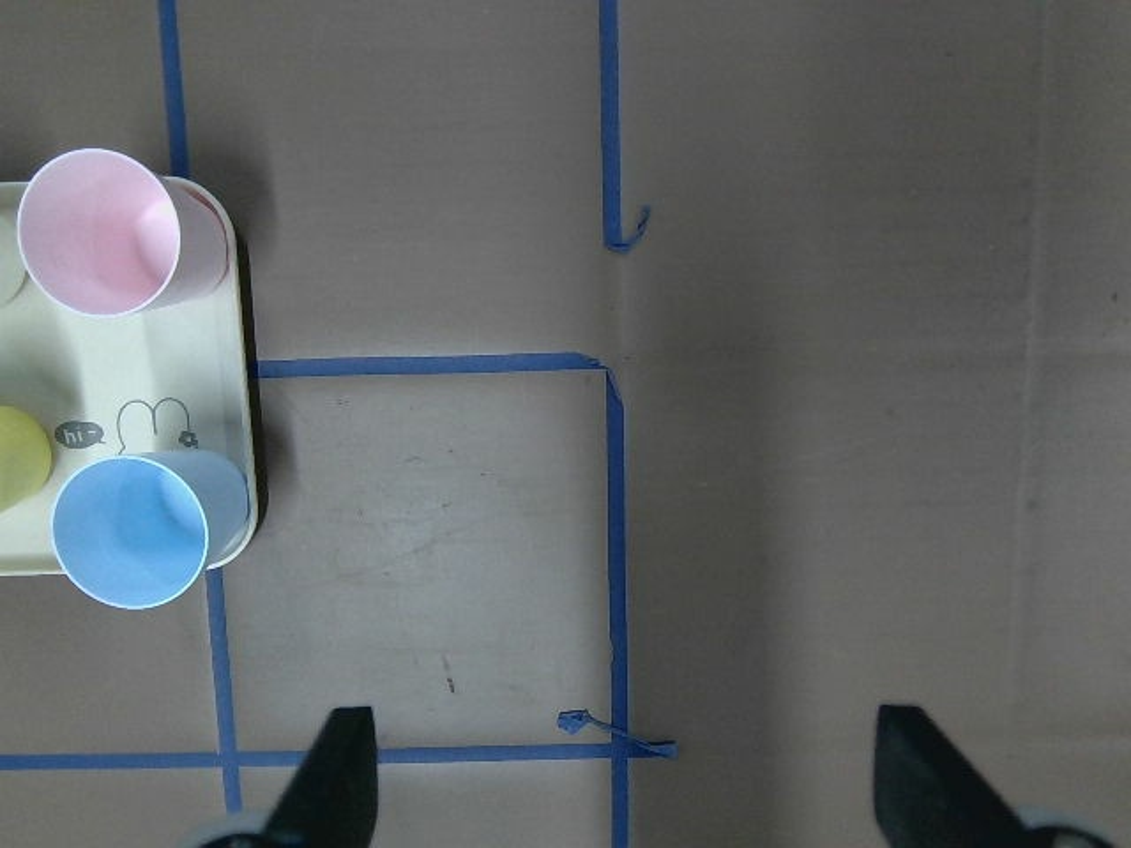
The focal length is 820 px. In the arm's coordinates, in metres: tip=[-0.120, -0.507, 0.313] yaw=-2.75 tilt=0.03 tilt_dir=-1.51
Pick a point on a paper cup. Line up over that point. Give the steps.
Paper cup: at (115, 239)
Going straight down, the gripper lands at: (590, 476)
Error right in the image ≈ -0.258 m
Error up in the image ≈ 0.139 m
Image right, in the arm's axes = (cos(yaw), sin(yaw)) = (cos(-2.75), sin(-2.75)) = (-0.924, -0.382)
Image up, in the arm's axes = (-sin(yaw), cos(yaw)) = (0.382, -0.924)
Move = error right × image right + error up × image up = -0.258 × (-0.924, -0.382) + 0.139 × (0.382, -0.924) = (0.291, -0.030) m
New position = tip + move = (-0.120, -0.507) + (0.291, -0.030) = (0.171, -0.537) m
Length of the move = √(0.291² + (-0.030)²) = 0.293 m
Lined up before moving (within 0.02 m)? 0.293 ≥ 0.02, so no
